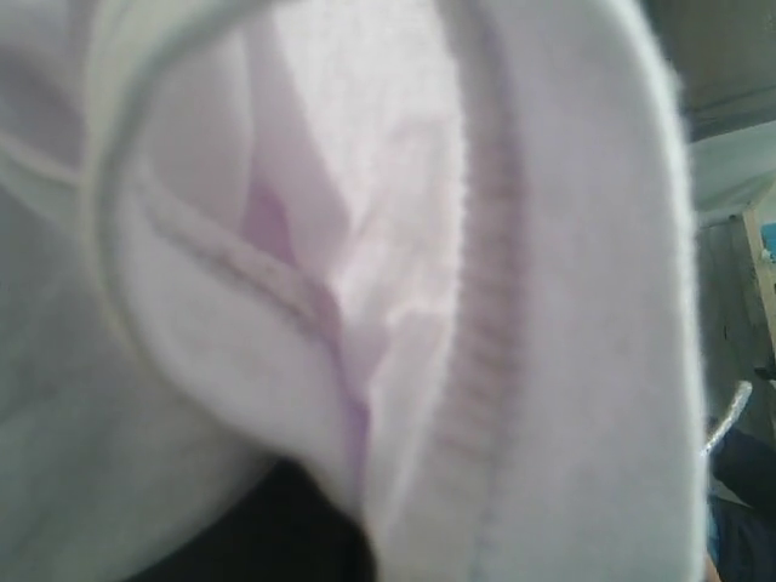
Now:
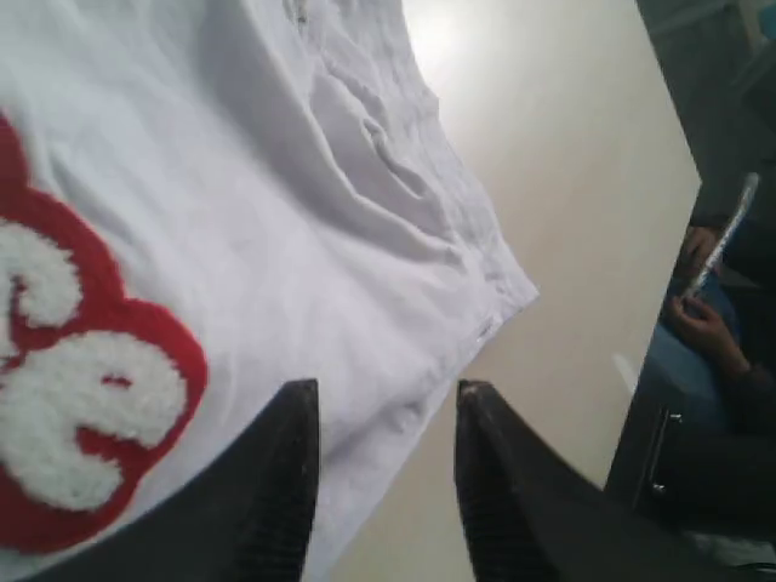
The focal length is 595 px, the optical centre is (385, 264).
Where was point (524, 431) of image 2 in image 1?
on the gripper
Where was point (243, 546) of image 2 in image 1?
on the gripper
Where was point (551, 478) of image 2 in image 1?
on the gripper
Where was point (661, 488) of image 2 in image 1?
out of view
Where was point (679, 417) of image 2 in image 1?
out of view
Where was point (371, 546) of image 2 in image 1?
out of view
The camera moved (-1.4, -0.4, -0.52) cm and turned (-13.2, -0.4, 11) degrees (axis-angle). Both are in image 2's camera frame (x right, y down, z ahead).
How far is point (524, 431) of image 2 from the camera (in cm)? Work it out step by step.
Match in image 1: it moves with the camera, so can't triangulate
Depth by eye: about 9.4 cm
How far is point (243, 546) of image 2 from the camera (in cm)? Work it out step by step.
Match in image 1: it moves with the camera, so can't triangulate
Depth by eye: about 7.3 cm
